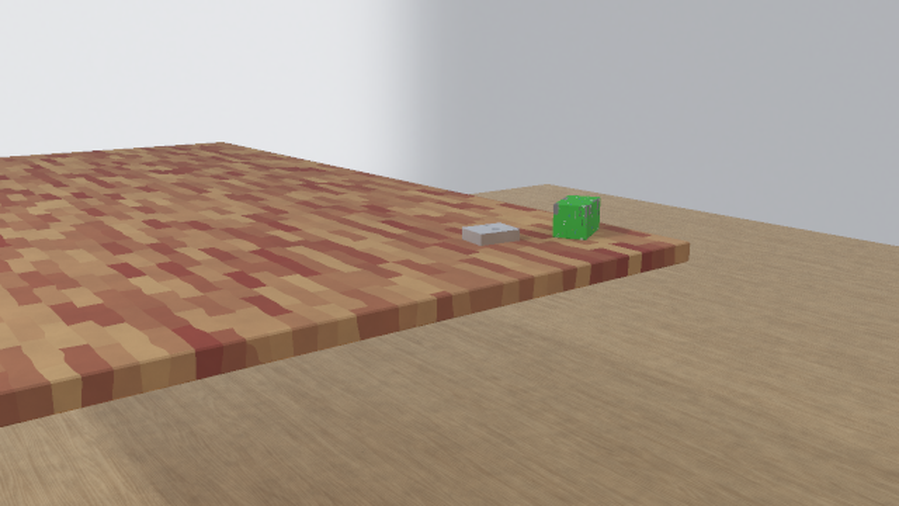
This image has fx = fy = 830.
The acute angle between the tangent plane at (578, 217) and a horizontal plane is 90°.
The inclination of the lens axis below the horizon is 14°.
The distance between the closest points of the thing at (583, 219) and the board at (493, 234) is 5 cm.
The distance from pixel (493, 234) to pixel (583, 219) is 13 cm.
